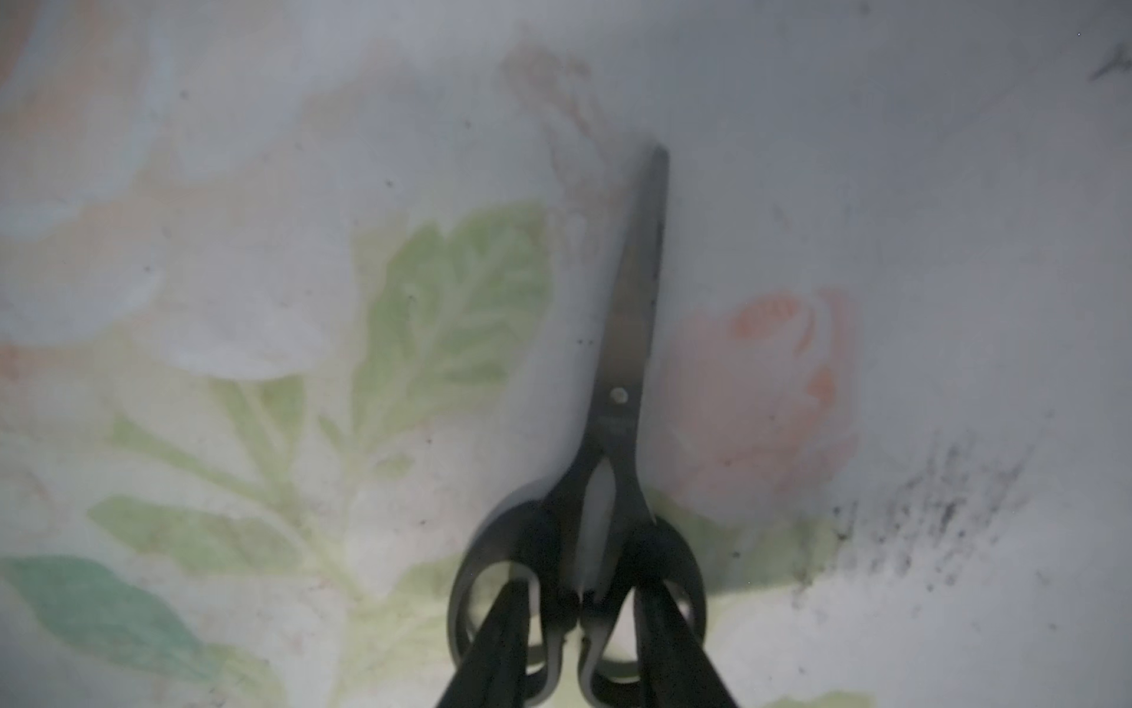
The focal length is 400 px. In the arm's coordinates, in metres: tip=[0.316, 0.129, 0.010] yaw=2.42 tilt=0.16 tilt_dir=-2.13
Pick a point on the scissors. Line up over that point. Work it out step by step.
Scissors: pixel (528, 537)
Where the gripper would land: (570, 589)
Offset right in the image ≈ -0.008 m
Offset up in the image ≈ 0.020 m
Image right, in the arm's axes = (cos(yaw), sin(yaw)) = (cos(2.42), sin(2.42)) = (-0.751, 0.661)
Image up, in the arm's axes = (-sin(yaw), cos(yaw)) = (-0.661, -0.751)
Move = offset right × image right + offset up × image up = -0.008 × (-0.751, 0.661) + 0.020 × (-0.661, -0.751) = (-0.007, -0.020) m
Target = tip + move = (0.316, 0.129) + (-0.007, -0.020) = (0.309, 0.109) m
Length of the move = √((-0.007)² + (-0.020)²) = 0.021 m
Lined up already (within 0.02 m)? 0.021 ≥ 0.02, so no
